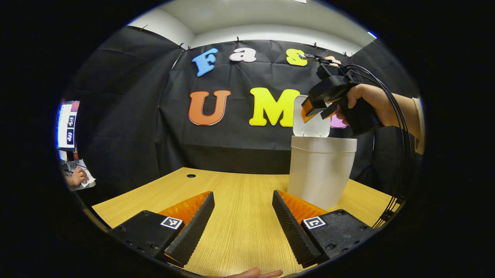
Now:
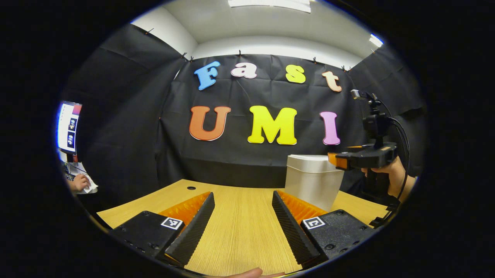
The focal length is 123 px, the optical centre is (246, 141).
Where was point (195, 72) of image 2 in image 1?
[193, 60]
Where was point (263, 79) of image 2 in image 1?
[264, 62]
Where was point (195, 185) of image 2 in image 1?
[196, 172]
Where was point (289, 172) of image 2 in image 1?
[293, 153]
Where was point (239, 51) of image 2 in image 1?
[237, 38]
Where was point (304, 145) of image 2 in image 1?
hidden
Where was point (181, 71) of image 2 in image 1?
[178, 60]
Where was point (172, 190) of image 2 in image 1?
[171, 178]
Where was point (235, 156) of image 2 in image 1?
[237, 140]
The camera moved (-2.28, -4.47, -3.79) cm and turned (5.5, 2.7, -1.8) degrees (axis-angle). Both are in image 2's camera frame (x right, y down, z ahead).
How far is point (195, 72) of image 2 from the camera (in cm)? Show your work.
Match in image 1: (193, 60)
Lens distortion: too large to triangulate
Estimated depth ≈ 84.6 cm
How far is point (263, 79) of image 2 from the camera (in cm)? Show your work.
Match in image 1: (264, 62)
Lens distortion: too large to triangulate
Estimated depth ≈ 86.0 cm
